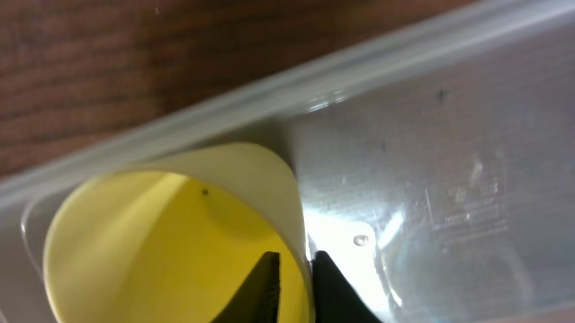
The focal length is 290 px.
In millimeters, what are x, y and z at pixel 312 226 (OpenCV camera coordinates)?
(14, 37, 166)

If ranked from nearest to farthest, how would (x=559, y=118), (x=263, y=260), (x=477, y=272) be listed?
(x=263, y=260)
(x=559, y=118)
(x=477, y=272)

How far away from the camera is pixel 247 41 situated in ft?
0.47

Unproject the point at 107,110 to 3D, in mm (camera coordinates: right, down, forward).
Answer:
(-97, -28, 157)

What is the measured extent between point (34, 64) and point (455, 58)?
214 mm

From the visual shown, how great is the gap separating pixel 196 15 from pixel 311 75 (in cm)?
6.3

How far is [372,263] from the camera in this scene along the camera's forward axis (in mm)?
171

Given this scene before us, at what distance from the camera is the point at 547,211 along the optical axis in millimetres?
157

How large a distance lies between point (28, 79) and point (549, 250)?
30.2 centimetres

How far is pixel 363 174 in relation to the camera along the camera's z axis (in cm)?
15.7

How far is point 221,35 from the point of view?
143mm

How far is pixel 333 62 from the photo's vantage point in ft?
0.47

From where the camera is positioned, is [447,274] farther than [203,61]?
Yes

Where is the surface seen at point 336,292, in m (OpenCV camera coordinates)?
(0.011, 0.029, 0.065)

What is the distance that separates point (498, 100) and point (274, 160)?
4.59 inches

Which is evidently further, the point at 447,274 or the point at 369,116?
the point at 447,274

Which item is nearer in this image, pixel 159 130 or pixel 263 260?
pixel 263 260

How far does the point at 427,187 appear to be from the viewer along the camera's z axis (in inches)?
6.19

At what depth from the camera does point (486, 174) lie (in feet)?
0.50

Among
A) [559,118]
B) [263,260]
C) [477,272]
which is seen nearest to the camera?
[263,260]

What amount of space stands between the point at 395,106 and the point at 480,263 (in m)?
0.11

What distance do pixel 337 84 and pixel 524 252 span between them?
144 millimetres

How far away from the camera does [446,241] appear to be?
165mm
